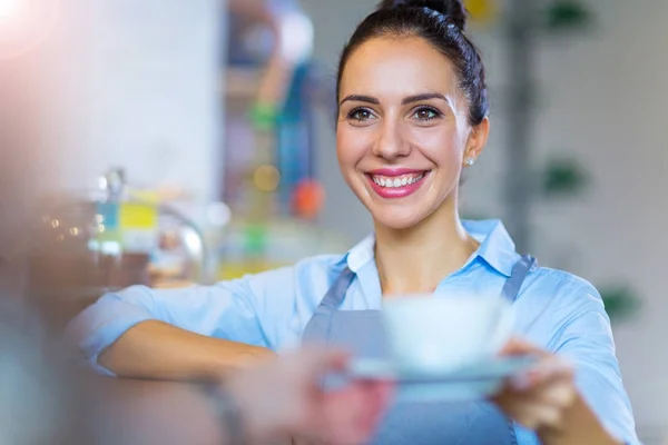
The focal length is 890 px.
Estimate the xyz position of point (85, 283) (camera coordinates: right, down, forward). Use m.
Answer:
(-0.33, 0.08, 1.18)

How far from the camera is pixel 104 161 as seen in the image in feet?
6.88

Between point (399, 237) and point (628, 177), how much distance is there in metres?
2.03

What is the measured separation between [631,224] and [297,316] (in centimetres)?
208

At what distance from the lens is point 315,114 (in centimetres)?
324

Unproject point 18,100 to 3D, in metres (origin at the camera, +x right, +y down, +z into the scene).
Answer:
(-0.19, -0.07, 0.54)

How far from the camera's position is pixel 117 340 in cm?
110

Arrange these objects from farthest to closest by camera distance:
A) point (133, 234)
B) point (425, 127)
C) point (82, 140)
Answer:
point (82, 140)
point (133, 234)
point (425, 127)

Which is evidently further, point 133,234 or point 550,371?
point 133,234

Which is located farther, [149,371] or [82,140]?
[82,140]

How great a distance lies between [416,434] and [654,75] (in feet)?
7.60

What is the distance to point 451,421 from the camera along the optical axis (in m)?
1.09

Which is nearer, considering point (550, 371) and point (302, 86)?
point (550, 371)

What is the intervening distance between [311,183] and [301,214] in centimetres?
13

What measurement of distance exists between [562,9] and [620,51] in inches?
10.0

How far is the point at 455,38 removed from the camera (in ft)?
4.08

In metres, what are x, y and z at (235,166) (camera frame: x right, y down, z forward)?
(-0.34, -0.19, 3.06)

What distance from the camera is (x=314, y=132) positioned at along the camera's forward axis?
10.6 feet

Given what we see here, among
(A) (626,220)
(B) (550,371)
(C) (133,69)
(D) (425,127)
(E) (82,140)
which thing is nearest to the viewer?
(B) (550,371)

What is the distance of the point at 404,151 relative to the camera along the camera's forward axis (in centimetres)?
116

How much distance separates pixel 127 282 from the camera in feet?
4.46

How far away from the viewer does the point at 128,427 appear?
64 cm

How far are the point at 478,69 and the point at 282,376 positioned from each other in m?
0.75
